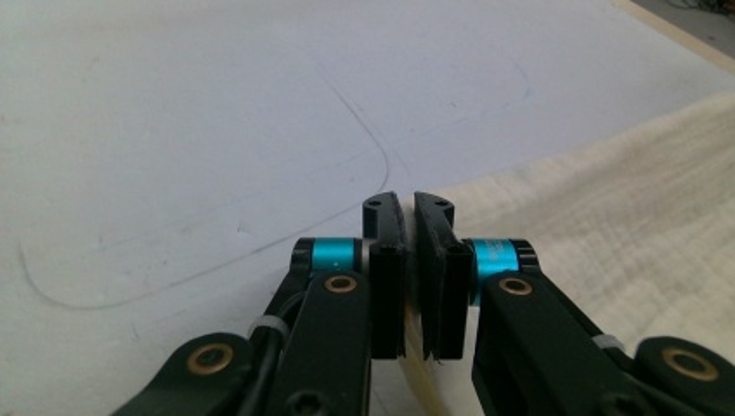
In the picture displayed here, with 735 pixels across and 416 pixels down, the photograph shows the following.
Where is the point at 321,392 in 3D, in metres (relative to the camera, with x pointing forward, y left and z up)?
(0.047, 0.006, -0.023)

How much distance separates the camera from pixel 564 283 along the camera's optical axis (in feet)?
0.507

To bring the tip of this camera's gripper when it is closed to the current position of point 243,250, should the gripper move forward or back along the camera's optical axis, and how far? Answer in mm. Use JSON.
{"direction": "forward", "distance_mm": 27}

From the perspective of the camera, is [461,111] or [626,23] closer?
[461,111]

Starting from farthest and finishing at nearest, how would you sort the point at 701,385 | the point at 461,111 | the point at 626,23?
the point at 626,23, the point at 461,111, the point at 701,385

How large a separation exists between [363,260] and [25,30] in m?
0.234

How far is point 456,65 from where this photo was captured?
0.812 feet

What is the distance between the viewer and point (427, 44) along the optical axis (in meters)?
0.257

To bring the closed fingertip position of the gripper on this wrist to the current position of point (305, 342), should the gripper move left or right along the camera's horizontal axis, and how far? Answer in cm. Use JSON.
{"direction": "left", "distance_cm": 1.9}

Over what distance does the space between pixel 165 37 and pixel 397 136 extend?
14.4cm

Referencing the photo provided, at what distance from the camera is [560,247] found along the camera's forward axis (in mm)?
166

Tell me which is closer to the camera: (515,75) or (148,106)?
(148,106)

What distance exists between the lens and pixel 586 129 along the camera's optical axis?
23.1cm

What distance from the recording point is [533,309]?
2.48 inches

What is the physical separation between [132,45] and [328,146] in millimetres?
125

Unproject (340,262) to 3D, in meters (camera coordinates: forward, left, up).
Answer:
(0.080, 0.006, -0.012)

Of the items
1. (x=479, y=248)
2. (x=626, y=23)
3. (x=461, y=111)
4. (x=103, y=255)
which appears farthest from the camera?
(x=626, y=23)

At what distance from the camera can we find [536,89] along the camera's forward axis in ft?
0.812

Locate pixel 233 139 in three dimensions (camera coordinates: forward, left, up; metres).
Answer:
(0.174, 0.062, 0.032)

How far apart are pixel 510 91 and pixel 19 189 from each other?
0.253 metres

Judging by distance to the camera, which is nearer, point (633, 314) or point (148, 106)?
point (633, 314)

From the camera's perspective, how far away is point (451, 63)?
24.8 centimetres

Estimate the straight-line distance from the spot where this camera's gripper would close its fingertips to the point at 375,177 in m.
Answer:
0.065

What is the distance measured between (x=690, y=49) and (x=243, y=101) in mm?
401

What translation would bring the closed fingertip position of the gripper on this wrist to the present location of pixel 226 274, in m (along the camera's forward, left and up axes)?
(0.021, 0.060, -0.016)

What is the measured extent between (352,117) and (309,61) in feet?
0.170

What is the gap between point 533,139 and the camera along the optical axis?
0.214 meters
